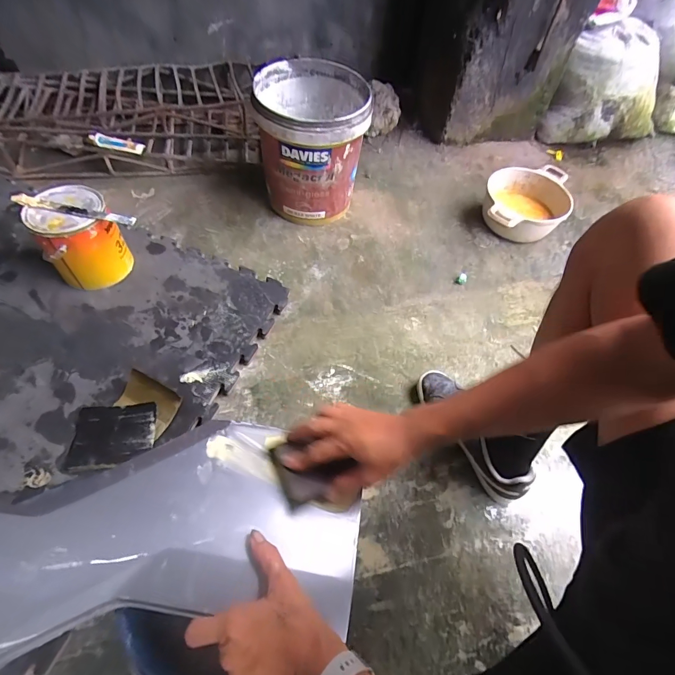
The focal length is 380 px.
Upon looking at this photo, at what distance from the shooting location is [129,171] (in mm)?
1185

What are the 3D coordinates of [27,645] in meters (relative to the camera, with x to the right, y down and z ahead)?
(-0.298, 0.296, 0.363)

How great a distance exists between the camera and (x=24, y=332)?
81.9 cm

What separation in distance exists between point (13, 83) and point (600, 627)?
1.879 metres

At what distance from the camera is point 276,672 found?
0.347m

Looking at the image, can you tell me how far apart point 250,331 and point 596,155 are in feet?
5.104

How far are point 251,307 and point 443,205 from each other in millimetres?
743

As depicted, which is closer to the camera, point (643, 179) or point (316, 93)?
point (316, 93)

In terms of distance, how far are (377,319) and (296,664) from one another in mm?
710

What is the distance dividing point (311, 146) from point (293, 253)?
0.278 metres

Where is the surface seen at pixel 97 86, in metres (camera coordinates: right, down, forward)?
(-0.803, -0.839, 1.261)

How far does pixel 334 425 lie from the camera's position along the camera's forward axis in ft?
1.529

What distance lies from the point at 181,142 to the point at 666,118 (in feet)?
6.396

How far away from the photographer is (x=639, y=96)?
1394mm

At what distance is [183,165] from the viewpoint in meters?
1.241

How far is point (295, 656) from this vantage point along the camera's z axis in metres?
0.342

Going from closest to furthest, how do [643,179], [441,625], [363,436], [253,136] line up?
[363,436], [441,625], [253,136], [643,179]

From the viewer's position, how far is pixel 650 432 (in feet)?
1.377

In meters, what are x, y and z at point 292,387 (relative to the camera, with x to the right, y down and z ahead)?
(-0.098, 0.109, 0.820)

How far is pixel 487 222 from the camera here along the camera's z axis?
1170mm

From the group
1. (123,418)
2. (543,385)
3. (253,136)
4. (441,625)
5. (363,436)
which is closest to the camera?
(543,385)

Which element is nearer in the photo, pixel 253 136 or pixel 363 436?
pixel 363 436

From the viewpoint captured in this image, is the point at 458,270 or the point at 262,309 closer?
the point at 262,309
